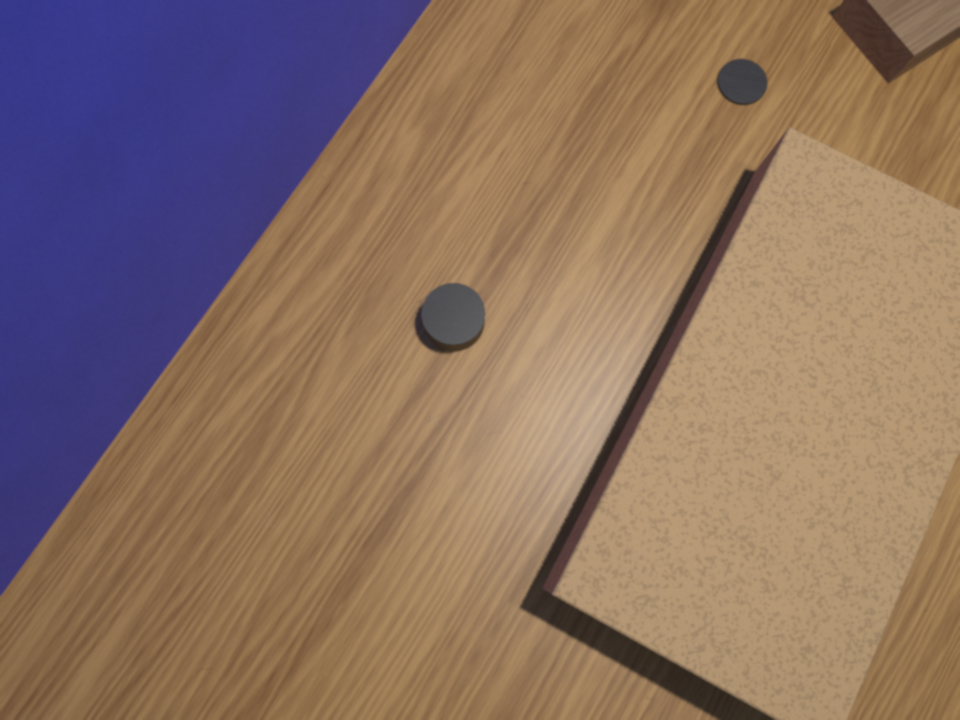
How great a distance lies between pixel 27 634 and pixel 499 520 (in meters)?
0.215

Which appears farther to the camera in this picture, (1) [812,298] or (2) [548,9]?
(2) [548,9]

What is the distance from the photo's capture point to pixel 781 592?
0.331 metres

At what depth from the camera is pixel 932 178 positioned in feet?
1.376

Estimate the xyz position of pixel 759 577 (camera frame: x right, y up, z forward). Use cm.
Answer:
(11.1, -8.7, 33.2)

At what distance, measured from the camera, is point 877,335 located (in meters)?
0.354

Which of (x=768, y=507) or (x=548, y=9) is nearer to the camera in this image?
(x=768, y=507)

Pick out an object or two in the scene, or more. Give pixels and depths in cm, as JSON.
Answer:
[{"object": "cap", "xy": [453, 316], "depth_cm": 38.6}]

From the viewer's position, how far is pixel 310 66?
1.179ft

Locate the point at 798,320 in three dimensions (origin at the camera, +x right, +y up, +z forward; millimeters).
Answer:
(135, 17, 355)

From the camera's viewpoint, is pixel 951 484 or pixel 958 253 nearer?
pixel 958 253

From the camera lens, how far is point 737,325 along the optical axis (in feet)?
1.161

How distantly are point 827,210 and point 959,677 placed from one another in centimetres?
21.5

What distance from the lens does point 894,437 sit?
13.57 inches

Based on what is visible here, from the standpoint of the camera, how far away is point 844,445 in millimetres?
344

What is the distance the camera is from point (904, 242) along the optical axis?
0.363 meters

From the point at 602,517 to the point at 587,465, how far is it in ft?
0.173

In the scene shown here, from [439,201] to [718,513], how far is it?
19.8cm
